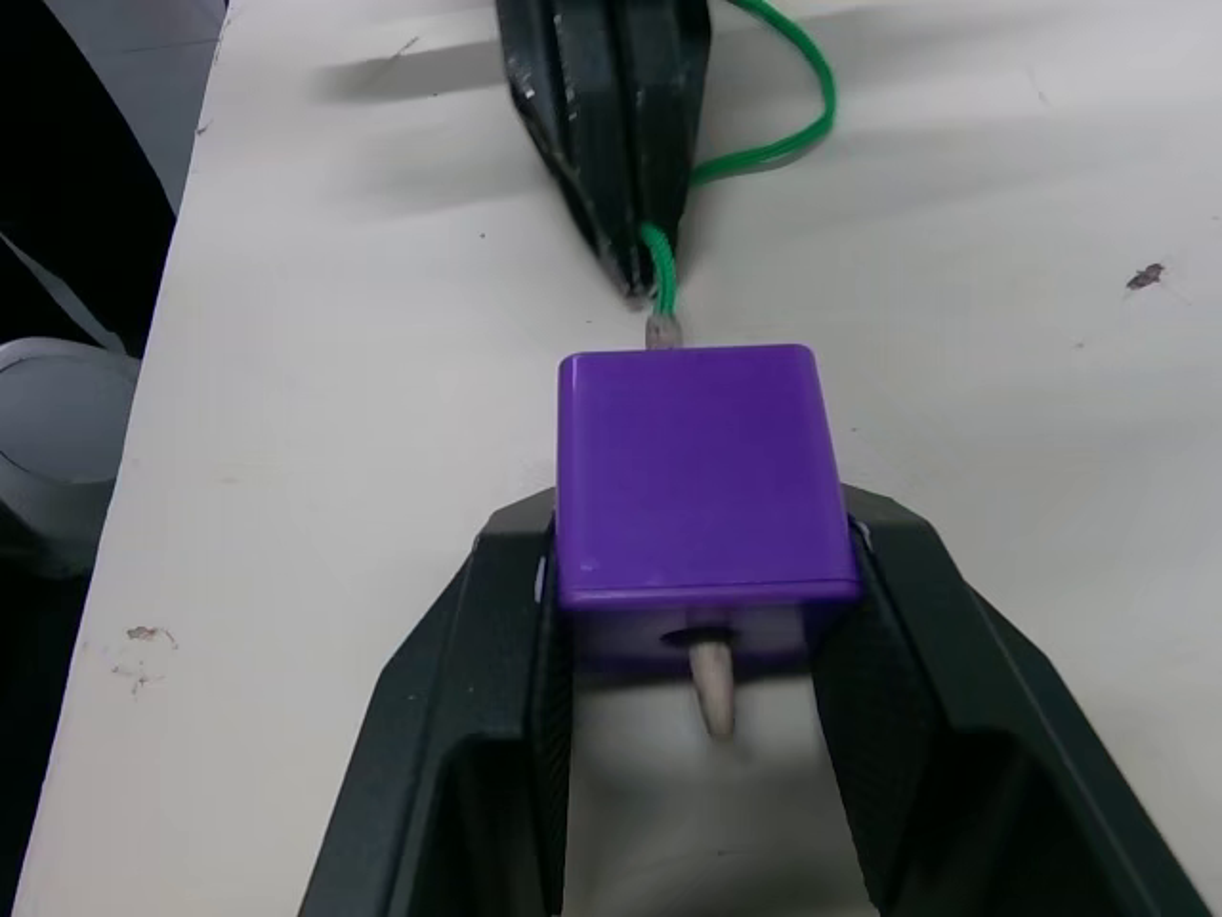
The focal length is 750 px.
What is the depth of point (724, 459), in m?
0.078
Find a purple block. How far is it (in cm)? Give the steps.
Position in the image: (701, 516)
Edge pixels: (559, 515), (841, 503)
Apparent size = √((841 − 559)² + (515 − 503)²) = 282 px
Real size ≈ 2.9 cm
Depth = focal length × real size / apparent size = 750 × 2.9 / 282 = 7.7 cm
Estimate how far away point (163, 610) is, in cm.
10.0
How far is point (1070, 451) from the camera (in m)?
0.102
